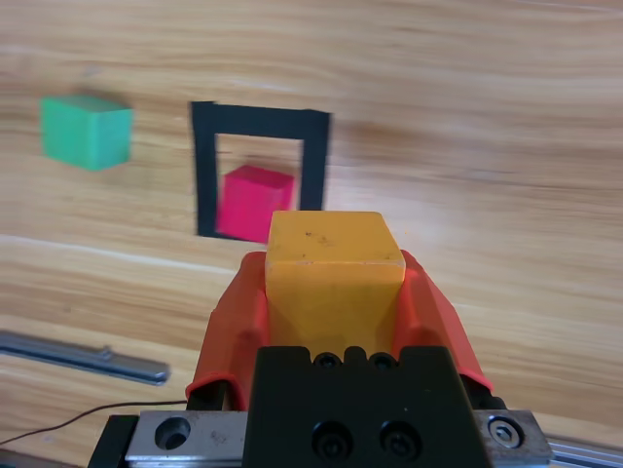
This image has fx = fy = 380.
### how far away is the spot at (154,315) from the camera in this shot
Roughly 35.0 cm

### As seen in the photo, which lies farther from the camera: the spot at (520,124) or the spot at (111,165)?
The spot at (111,165)

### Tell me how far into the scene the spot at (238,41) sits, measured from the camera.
Roughly 24.8 cm

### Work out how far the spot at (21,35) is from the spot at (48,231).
Roughly 15.5 cm

